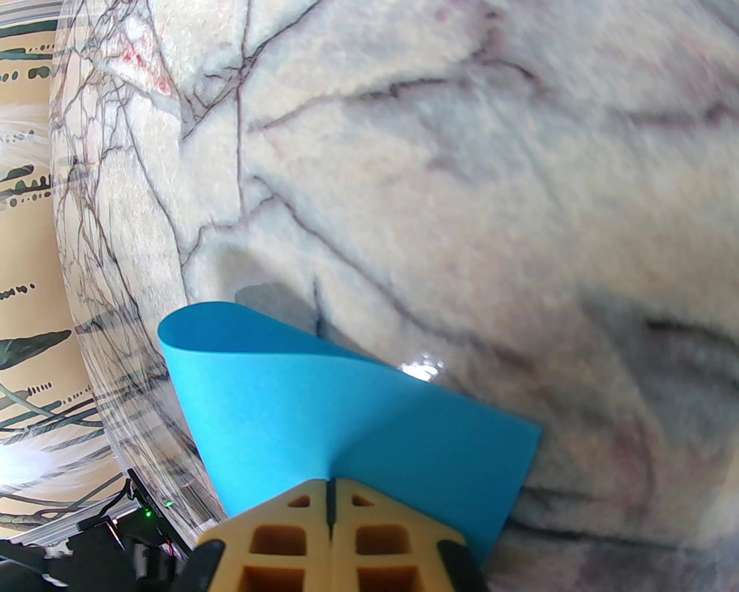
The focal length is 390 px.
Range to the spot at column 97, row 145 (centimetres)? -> 17.6 cm.
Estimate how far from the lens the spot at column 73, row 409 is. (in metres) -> 0.601 m.
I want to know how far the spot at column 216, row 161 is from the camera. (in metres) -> It's 0.090 m away.
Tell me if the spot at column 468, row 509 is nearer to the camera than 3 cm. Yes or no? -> no
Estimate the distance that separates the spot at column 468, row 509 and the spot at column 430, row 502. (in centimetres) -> They're about 0.9 cm apart.
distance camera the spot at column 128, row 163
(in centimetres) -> Somewhere near 14.0 cm.
